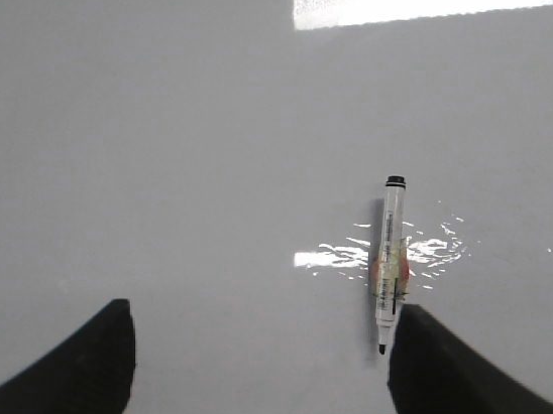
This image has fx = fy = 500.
From where the picture was taken, pixel 547,34 is about 446 mm away.
The segment joining pixel 29,208 and pixel 203,316 has a length of 170 mm.
In camera coordinates, pixel 29,208 has a depth of 410 mm.
The vector from pixel 299,167 to pixel 137,115 has a length of 146 mm.
The scene depth at pixel 171,187 is 416 mm.
